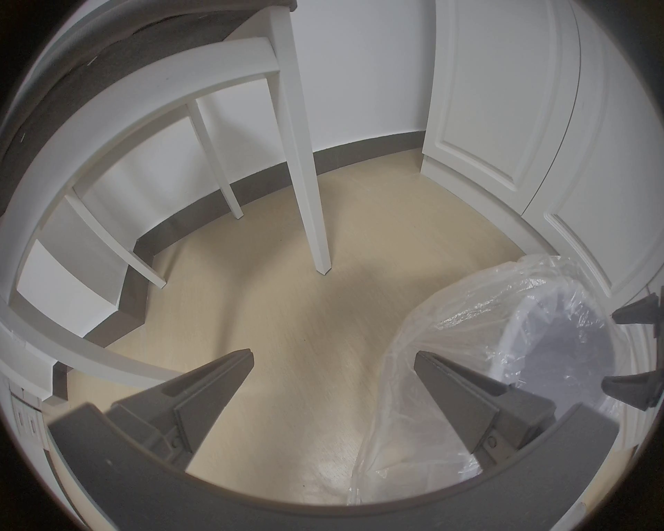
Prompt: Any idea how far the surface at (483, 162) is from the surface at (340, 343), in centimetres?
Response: 60.8 cm

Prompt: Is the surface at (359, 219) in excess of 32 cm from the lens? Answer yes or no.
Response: Yes

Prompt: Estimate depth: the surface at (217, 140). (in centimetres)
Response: 39.4 cm

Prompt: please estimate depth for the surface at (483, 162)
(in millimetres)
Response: 373 mm

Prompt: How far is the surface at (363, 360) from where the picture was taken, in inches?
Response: 11.3 in

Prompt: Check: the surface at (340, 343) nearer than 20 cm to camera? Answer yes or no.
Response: No

